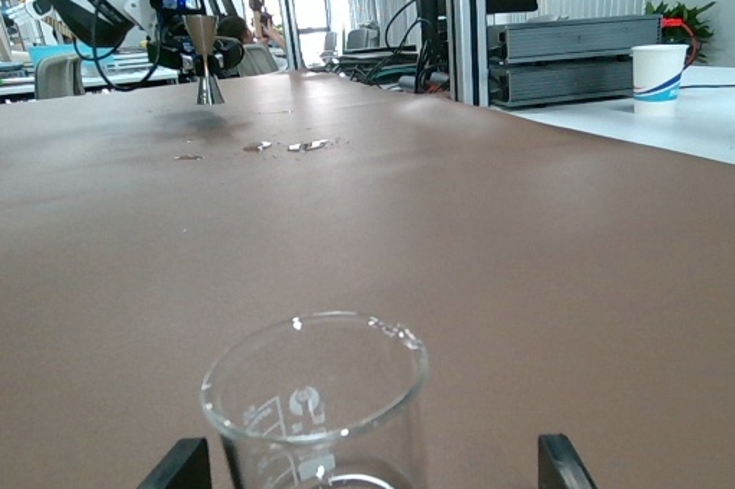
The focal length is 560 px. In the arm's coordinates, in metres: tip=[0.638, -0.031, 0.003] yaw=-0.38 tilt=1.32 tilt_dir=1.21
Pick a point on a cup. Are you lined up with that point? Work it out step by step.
Cup: at (312, 401)
Spot straight below the gripper: (376, 443)
Error right in the image ≈ -0.025 m
Error up in the image ≈ 0.033 m
Image right, in the arm's axes = (cos(yaw), sin(yaw)) = (cos(-0.38), sin(-0.38)) = (0.929, -0.371)
Image up, in the arm's axes = (-sin(yaw), cos(yaw)) = (0.371, 0.929)
Move = error right × image right + error up × image up = -0.025 × (0.929, -0.371) + 0.033 × (0.371, 0.929) = (-0.011, 0.040) m
New position = tip + move = (0.638, -0.031) + (-0.011, 0.040) = (0.627, 0.009) m
Distance to move = √((-0.011)² + 0.040²) = 0.041 m
Lined up (within 0.02 m)? 0.041 ≥ 0.02, so no
